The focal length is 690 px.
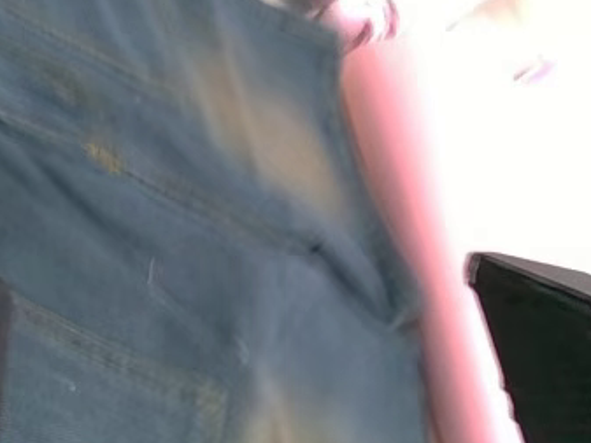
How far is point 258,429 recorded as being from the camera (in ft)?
0.968

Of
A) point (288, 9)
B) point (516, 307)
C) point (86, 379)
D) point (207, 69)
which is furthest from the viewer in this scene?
point (288, 9)

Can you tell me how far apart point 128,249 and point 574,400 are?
209 millimetres

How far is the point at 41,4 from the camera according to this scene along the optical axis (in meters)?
0.305

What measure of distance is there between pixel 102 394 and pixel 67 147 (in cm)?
10.1

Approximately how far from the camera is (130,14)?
1.234 ft

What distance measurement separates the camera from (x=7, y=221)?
22.0 centimetres

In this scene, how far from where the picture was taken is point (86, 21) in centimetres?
33.1

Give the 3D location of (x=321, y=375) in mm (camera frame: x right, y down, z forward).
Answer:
(13, 81, 367)

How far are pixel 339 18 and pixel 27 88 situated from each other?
478mm

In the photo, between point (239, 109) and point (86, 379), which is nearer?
point (86, 379)

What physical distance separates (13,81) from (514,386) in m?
0.226

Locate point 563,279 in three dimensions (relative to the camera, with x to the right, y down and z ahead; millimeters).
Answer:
(31, 7, 86)

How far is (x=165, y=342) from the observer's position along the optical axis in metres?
0.261

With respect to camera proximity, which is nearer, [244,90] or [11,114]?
[11,114]

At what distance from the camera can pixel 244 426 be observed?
0.286 meters

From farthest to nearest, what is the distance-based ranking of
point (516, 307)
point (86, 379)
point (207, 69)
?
1. point (207, 69)
2. point (86, 379)
3. point (516, 307)

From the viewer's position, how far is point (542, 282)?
0.088 meters

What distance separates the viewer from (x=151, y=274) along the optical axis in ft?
0.893

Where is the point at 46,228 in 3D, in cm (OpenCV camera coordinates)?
(-8.8, 0.2, 23.4)

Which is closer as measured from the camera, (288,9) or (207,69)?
(207,69)

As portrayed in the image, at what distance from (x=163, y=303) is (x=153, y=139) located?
93 mm

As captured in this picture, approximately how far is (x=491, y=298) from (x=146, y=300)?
18.3 centimetres
